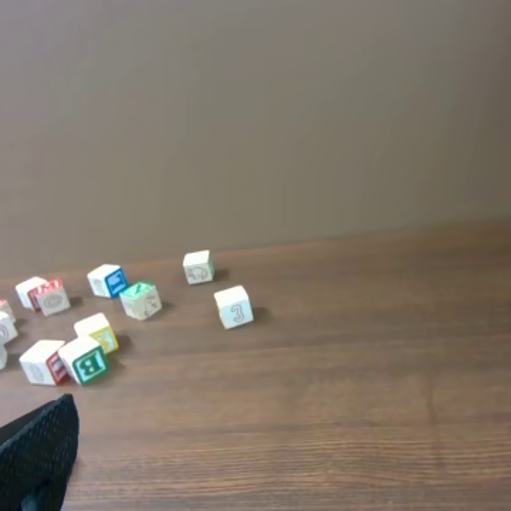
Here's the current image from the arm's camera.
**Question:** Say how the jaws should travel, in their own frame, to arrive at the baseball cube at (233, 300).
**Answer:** Left: 69 millimeters / down: 165 millimeters / forward: 332 millimeters.

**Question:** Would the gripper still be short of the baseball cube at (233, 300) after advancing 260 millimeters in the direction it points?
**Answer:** Yep.

